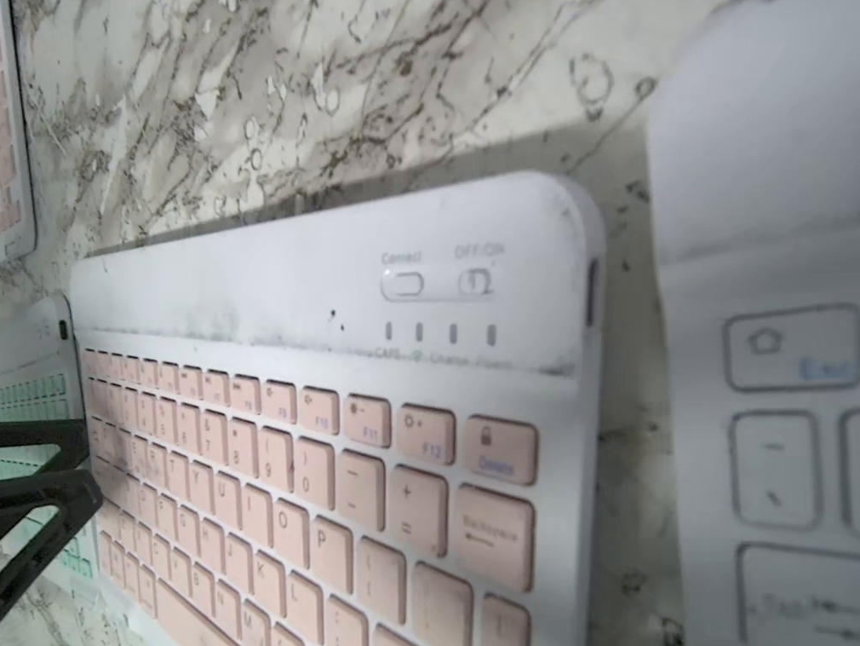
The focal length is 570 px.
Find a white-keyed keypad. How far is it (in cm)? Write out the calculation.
Pixel: (775, 448)
Edge pixels: (772, 413), (778, 525)
Size in pixels = √((778 − 772)² + (525 − 413)²) = 112 px
True size ≈ 1.4 cm
Distance from the camera = focal length × true size ÷ size in pixels = 570 × 1.4 ÷ 112 = 7.1 cm
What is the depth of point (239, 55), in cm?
15.6
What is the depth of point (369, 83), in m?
0.123
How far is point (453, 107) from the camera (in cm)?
10.8
